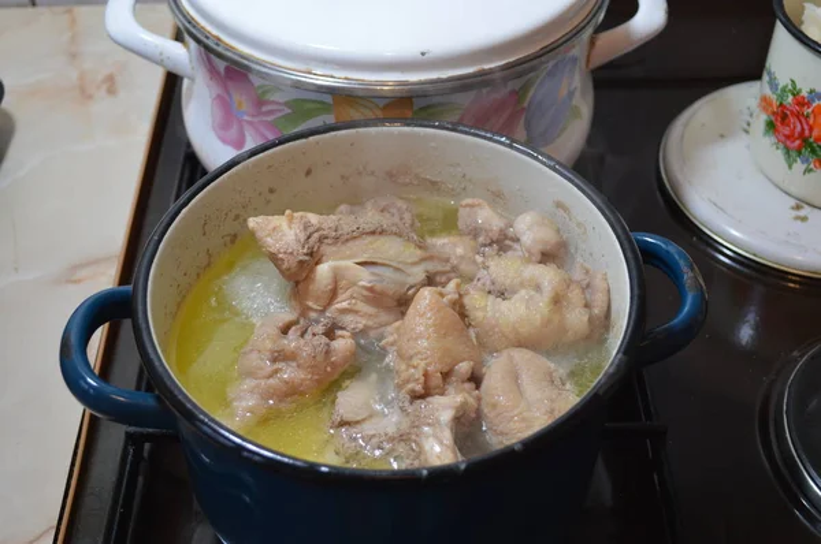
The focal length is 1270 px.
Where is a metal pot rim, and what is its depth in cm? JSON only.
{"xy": [392, 476], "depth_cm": 49.9}
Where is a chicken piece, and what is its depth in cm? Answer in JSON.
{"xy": [349, 265], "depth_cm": 61.6}
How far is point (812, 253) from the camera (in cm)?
76.1
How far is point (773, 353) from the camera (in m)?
0.72
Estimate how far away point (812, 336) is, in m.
0.73
